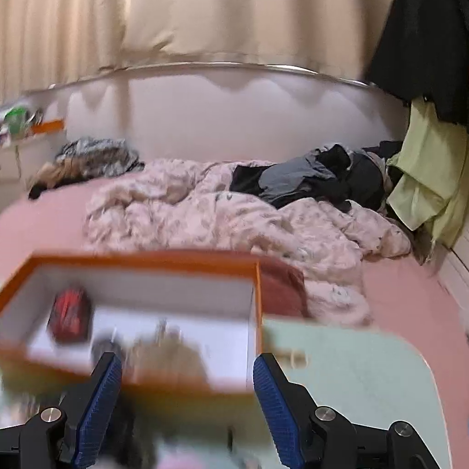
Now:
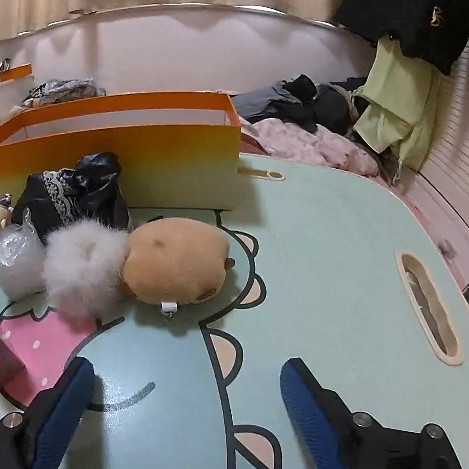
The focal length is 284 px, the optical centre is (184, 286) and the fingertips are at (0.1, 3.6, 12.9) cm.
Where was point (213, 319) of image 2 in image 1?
out of view
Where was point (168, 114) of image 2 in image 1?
[190, 286]
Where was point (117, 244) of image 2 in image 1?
out of view
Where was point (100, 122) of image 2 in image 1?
[120, 282]
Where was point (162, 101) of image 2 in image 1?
[186, 265]
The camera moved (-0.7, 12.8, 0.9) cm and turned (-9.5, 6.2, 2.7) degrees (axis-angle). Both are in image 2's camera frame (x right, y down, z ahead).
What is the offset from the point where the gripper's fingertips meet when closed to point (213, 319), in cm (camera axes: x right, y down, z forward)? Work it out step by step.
In image 1: out of view, so can't triangulate
Depth by eye: about 13.8 cm
Right of the camera = (x - centre x) * depth / focal length = (213 - 184) * 13.8 / 284 = 1.4 cm
Down from the camera = (y - centre y) * depth / focal length = (319 - 286) * 13.8 / 284 = 1.6 cm
Offset = (right, down, depth) - fingertips = (1.4, 1.6, 13.8) - (0.1, 3.6, 12.9) = (1.3, -2.0, 0.9) cm
Is that point where the fingertips would close? maybe
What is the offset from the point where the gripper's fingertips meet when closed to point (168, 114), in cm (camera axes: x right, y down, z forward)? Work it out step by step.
In image 1: (190, 286)
Lens distortion: too large to triangulate
Depth by eye: about 25.3 cm
Right of the camera: about -1.7 cm
Down from the camera: about -17.7 cm
Offset = (right, down, depth) - fingertips = (-1.7, -17.7, 25.3) - (0.1, 3.6, 12.9) = (-1.8, -21.3, 12.4) cm
Is that point where the fingertips would close? no
